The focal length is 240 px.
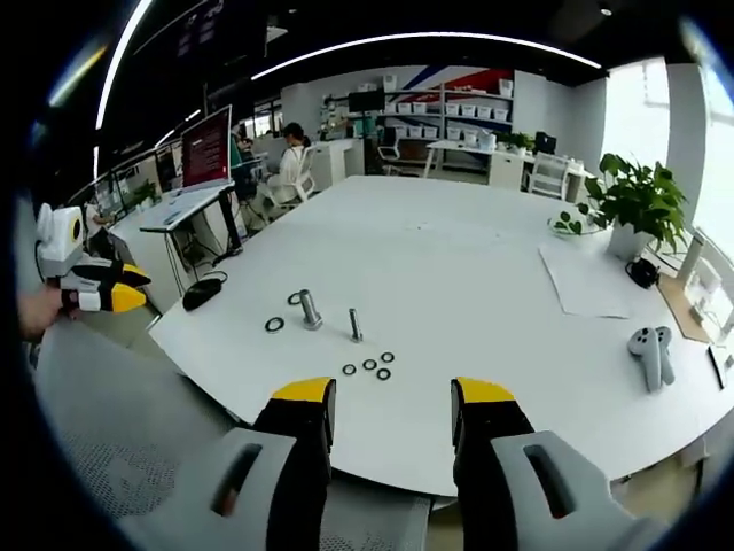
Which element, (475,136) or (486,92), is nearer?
(475,136)

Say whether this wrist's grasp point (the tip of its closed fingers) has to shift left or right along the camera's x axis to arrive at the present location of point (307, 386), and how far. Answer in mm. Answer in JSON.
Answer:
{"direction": "left", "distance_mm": 43}

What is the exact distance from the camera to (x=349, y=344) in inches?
13.81

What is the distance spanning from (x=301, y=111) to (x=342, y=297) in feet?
18.680

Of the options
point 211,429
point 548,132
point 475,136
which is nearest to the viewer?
point 211,429

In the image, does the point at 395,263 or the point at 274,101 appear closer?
the point at 395,263

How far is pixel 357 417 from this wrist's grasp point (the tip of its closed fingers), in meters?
0.180

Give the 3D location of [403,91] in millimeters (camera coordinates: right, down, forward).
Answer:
(531, -4460, 4640)

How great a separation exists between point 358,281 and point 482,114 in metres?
5.840

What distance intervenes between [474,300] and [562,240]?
1.483 ft

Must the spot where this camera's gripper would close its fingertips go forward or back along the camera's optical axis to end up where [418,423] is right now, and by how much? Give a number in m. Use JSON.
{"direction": "forward", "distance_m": 0.118}

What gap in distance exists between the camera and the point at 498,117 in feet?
13.853

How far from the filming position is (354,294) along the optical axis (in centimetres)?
44.7

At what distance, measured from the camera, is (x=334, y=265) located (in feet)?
1.734

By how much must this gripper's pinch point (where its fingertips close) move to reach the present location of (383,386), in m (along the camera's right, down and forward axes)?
(-0.008, 0.091, 0.165)

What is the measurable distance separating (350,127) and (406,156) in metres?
1.454

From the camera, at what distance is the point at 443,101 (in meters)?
4.447

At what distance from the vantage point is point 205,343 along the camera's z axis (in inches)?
13.59

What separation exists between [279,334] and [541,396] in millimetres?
415

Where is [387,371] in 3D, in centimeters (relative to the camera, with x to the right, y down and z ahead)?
(0.8, 13.2, 31.0)

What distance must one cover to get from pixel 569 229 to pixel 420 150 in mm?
5079

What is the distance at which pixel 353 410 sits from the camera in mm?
264

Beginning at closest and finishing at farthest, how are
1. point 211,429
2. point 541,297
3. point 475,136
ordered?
1. point 211,429
2. point 541,297
3. point 475,136

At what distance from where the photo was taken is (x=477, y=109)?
169.55 inches

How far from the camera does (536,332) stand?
337mm

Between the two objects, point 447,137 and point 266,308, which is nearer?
point 266,308

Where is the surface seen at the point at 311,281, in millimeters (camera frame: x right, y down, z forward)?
(-144, 16, 484)
